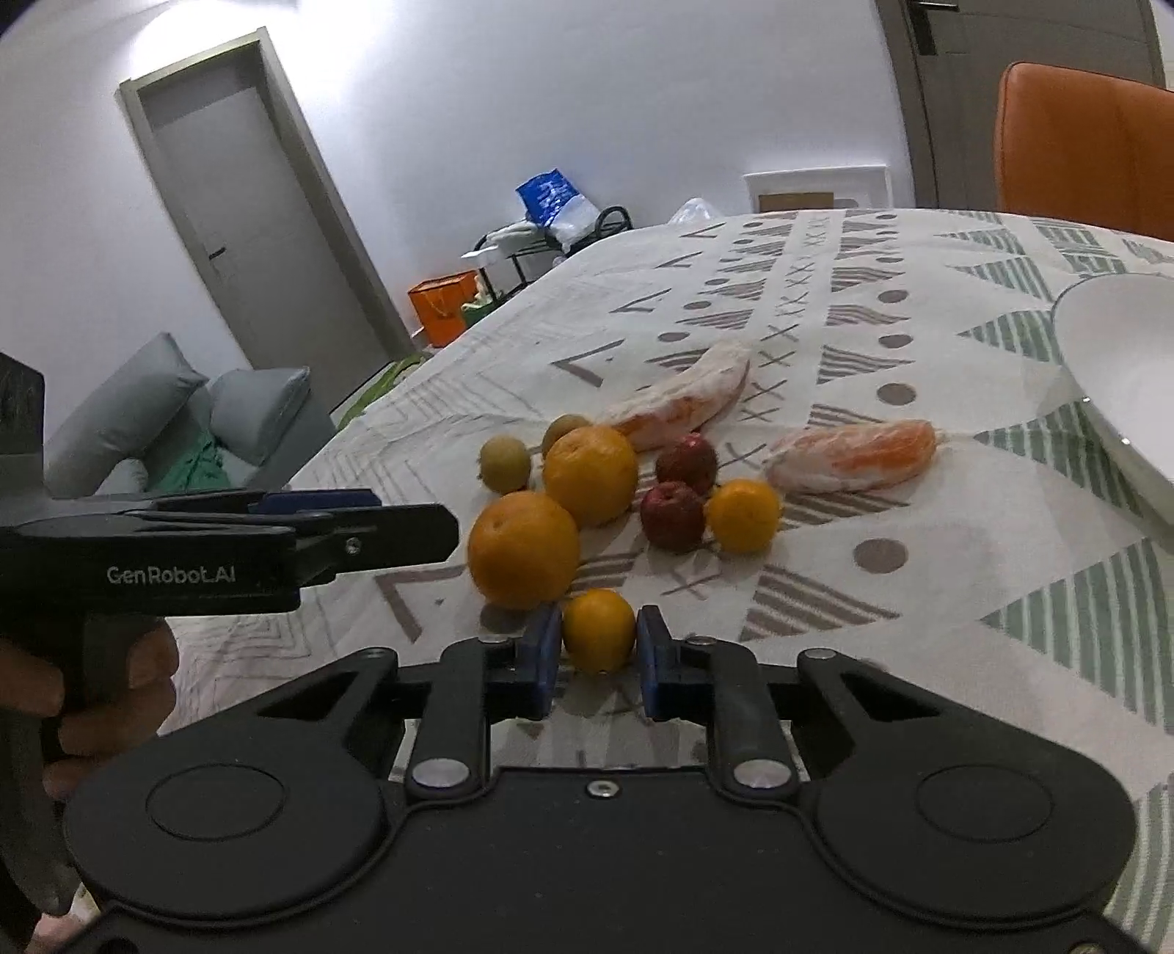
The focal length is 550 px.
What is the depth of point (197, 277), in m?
1.736
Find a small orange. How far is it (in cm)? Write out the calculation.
Pixel: (598, 629)
Edge pixels: (598, 588), (598, 674)
Size in the image = 674 - 588 = 86 px
True size: about 2.1 cm
Depth = focal length * true size / size in the image = 550 * 2.1 / 86 = 13.4 cm
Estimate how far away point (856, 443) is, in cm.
17.6
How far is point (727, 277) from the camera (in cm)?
36.5
